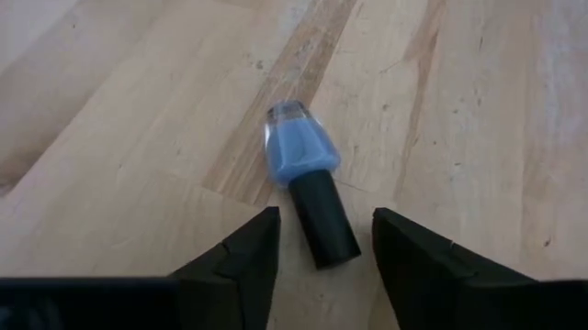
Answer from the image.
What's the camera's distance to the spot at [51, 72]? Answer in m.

0.137m

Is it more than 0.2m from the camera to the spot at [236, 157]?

No

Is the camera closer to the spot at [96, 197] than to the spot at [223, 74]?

Yes

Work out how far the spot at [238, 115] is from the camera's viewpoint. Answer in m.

0.129m

